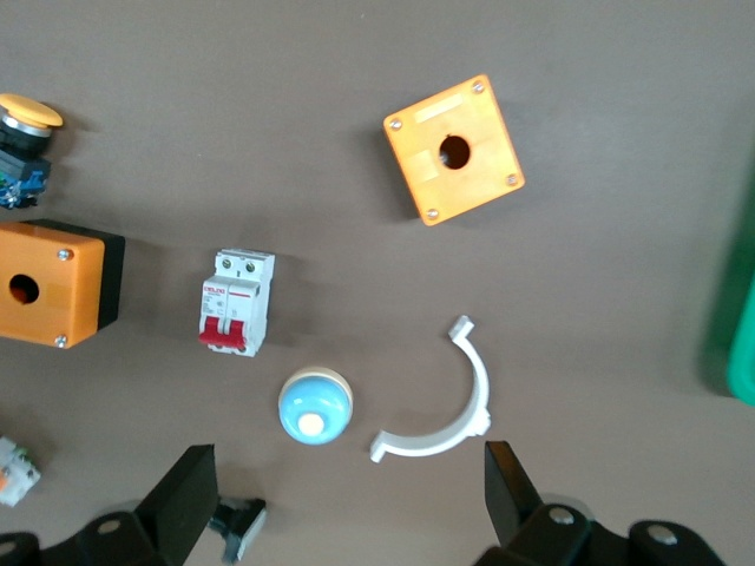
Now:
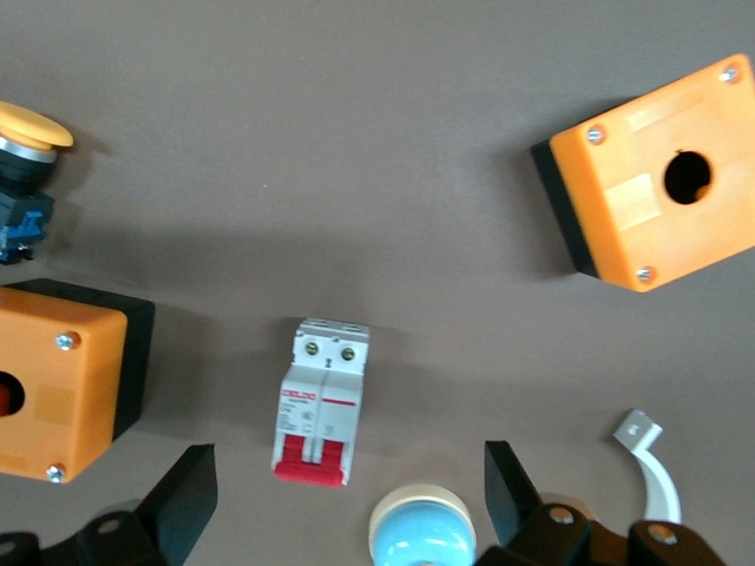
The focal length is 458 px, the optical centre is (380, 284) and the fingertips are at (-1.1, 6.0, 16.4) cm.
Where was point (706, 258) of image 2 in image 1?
[470, 204]
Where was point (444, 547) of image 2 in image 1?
[327, 405]
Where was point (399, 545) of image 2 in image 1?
[296, 402]
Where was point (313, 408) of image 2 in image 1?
[223, 299]
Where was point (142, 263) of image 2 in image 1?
[115, 209]
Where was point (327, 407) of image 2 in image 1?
[232, 298]
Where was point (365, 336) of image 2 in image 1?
[264, 258]
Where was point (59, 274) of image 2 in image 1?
[56, 216]
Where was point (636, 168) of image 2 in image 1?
[421, 145]
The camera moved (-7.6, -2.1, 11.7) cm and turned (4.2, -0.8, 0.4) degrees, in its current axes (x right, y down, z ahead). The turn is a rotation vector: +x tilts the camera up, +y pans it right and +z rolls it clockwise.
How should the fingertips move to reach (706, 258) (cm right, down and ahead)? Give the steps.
Match in image 1: (470, 204)
Lens distortion: small
With the camera's turn undone = (470, 204) rotated by (-4.2, 0.8, -0.4) degrees = (475, 237)
Disparity in x = 475 - 706 = -231 px
Pixels from centre = 475 - 380 = 95 px
Depth = (focal length * move right - pixels from centre * move ahead) / disparity = (458 * (-7.6) - 95 * 11.7) / (-231) = (-3480.8 - 1111.5) / (-231) = -4592.3 / (-231) = 19.9 cm
Right of the camera = (x - centre x) * depth / focal length = (706 - 380) * 19.9 / 458 = 14.2 cm
Down from the camera = (y - centre y) * depth / focal length = (258 - 284) * 19.9 / 458 = -1.1 cm
From the fingertips = (right, down, depth) - fingertips = (14.2, -1.1, 19.9) - (-1.1, 6.0, 16.4) = (15.3, -7.1, 3.5) cm
Between the fingers? no
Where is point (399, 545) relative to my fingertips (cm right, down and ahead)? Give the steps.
Match in image 1: (296, 402)
Lens distortion: small
With the camera's turn undone = (296, 402) rotated by (-4.2, 0.8, -0.4) degrees = (302, 439)
Disparity in y = 439 - 545 = -106 px
Pixels from centre = 439 - 284 = 155 px
Depth = (focal length * move down - pixels from centre * move ahead) / disparity = (458 * (-2.1) - 155 * 11.7) / (-106) = (-961.8 - 1813.5) / (-106) = -2775.3 / (-106) = 26.2 cm
Right of the camera = (x - centre x) * depth / focal length = (399 - 380) * 26.2 / 458 = 1.1 cm
Down from the camera = (y - centre y) * depth / focal length = (545 - 284) * 26.2 / 458 = 14.9 cm
From the fingertips = (right, down, depth) - fingertips = (1.1, 14.9, 26.2) - (-1.1, 6.0, 16.4) = (2.2, 8.9, 9.8) cm
Between the fingers? no
